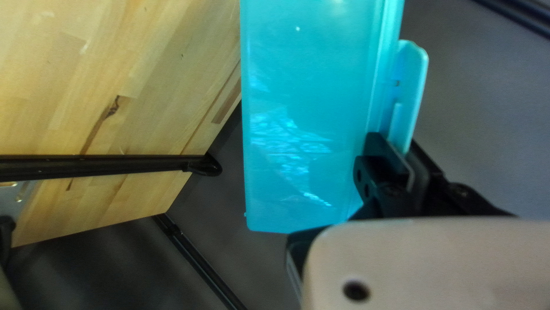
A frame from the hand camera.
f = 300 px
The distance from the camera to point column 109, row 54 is 31.7 cm.
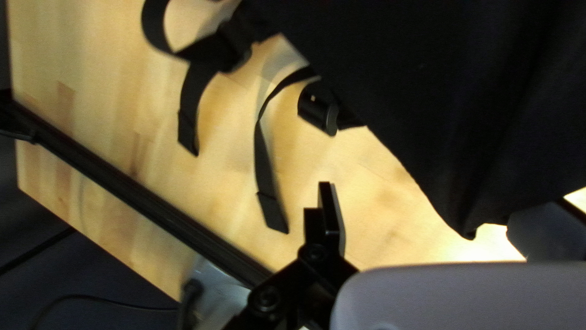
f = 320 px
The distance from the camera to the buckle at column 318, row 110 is 24.7 cm.
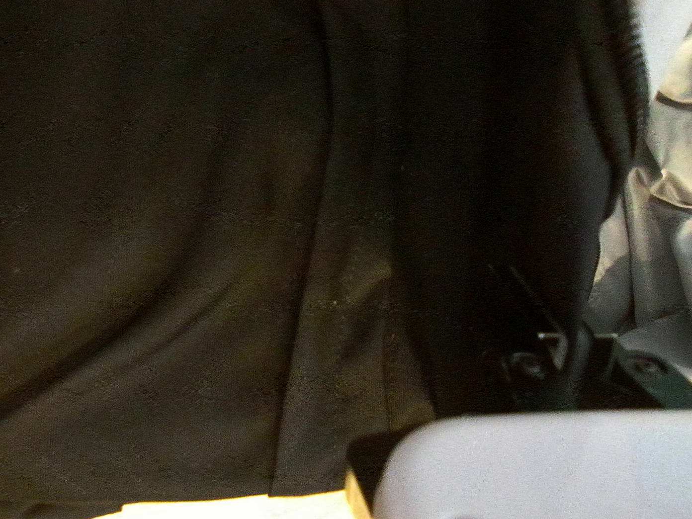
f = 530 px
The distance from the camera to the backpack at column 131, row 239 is 19.2 cm.
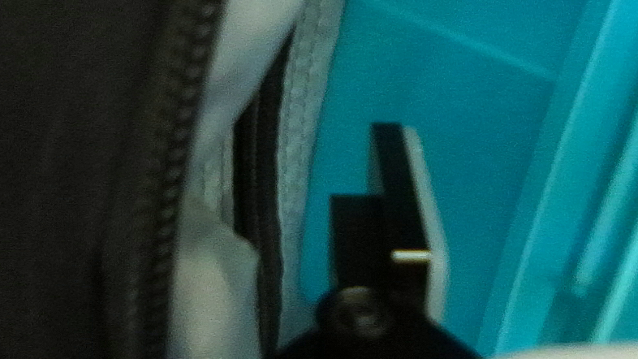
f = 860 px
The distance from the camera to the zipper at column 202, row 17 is 8.3 cm.
